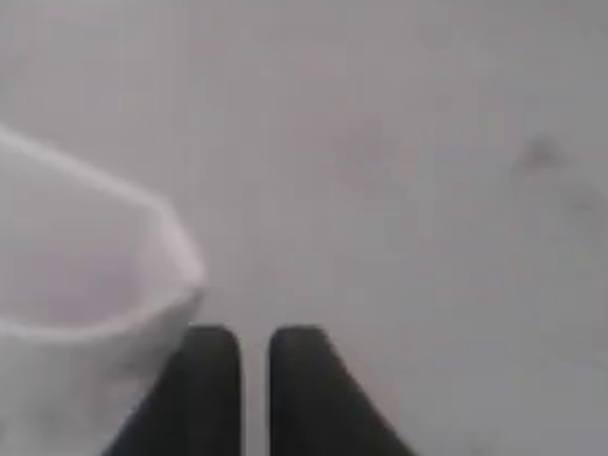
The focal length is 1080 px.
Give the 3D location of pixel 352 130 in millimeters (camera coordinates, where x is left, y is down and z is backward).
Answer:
(-7, -15, -161)

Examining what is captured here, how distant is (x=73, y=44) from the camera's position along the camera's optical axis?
0.156 metres

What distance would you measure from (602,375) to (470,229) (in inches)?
1.17

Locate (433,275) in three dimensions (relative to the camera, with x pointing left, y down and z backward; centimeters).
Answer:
(-1.9, 0.7, -16.2)

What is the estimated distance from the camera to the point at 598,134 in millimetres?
164

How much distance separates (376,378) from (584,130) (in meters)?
0.048

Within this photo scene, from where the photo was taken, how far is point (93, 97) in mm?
157

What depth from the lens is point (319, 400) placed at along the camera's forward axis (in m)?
0.108

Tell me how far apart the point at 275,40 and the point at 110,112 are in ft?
0.087

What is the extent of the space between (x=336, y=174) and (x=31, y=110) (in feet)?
0.150

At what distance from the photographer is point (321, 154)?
0.160 metres

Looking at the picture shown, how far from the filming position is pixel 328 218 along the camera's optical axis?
0.527ft

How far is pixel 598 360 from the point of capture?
165 millimetres

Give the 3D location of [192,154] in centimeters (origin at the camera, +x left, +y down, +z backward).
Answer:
(1.7, -1.1, -15.9)

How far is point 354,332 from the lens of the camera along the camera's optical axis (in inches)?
6.35

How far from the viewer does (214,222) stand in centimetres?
15.9
